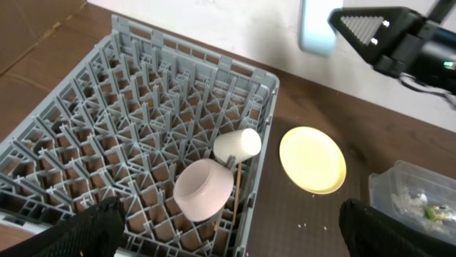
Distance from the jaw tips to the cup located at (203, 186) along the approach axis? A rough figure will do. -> 24 cm
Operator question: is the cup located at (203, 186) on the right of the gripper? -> no
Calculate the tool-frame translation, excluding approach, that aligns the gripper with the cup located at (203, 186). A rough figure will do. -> left: 4 cm, then down: 19 cm
